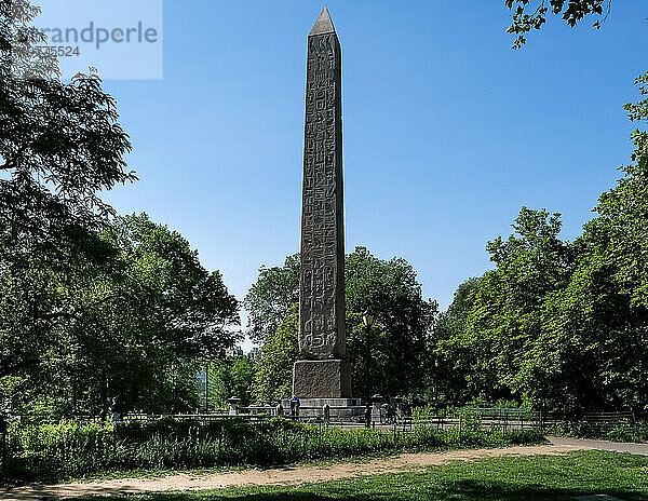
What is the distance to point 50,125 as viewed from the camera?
11.4m

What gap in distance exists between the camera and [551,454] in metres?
15.6

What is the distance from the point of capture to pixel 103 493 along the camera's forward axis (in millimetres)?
9656

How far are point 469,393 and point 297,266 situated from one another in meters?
15.4

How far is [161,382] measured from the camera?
1030 inches

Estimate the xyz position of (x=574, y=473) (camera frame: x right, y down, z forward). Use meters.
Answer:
(4.56, 4.07, 11.58)

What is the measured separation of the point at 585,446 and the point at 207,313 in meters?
23.8

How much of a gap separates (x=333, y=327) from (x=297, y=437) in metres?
5.18

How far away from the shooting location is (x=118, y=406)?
73.7ft

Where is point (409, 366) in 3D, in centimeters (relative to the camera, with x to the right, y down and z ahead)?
(567, 767, 4197)

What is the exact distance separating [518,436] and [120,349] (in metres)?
11.6

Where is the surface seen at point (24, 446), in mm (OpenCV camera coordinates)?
(-5700, 3728, 12078)

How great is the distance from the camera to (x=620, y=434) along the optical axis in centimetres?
2038

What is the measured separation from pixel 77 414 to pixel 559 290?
16794 mm

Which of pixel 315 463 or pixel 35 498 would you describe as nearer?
pixel 35 498

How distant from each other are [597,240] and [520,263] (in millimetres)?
4549

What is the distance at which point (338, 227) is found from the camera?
1986 cm

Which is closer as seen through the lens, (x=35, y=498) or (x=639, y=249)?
(x=35, y=498)

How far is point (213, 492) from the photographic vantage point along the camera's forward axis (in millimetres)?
9727

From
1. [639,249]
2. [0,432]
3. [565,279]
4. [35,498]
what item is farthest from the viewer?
[565,279]

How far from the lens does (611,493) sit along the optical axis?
359 inches

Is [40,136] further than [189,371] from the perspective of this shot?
No

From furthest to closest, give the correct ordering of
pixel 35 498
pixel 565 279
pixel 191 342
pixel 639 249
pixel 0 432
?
pixel 191 342
pixel 565 279
pixel 639 249
pixel 0 432
pixel 35 498
